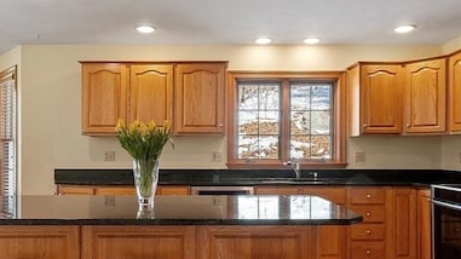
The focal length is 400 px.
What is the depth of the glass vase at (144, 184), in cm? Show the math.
Edge pixels: (146, 160), (146, 208)
Physical span: about 27.9 cm
Span in the image = 208 - 160 = 48 px
Distance = focal length * physical span / span in the image = 400 * 27.9 / 48 = 232.5 cm
